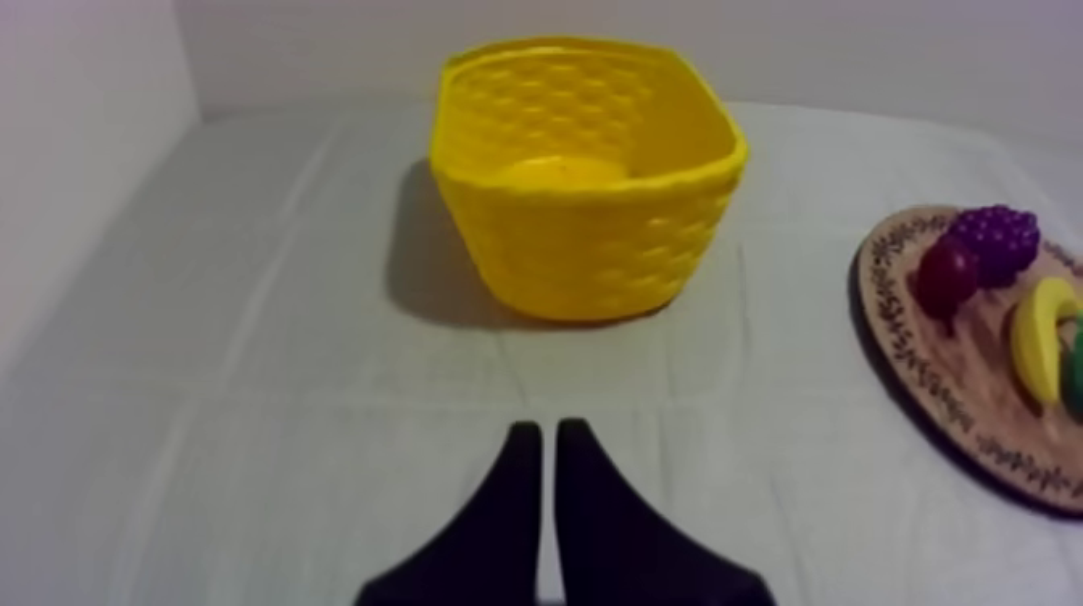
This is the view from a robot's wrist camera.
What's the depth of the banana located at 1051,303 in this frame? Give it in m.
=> 0.359 meters.
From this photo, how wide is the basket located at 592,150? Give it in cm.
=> 17.3 centimeters.
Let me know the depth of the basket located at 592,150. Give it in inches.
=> 21.2 inches.
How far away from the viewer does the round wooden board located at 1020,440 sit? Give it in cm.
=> 31.0 centimeters.
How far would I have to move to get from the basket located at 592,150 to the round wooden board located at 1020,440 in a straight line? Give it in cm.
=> 41.7 centimeters.
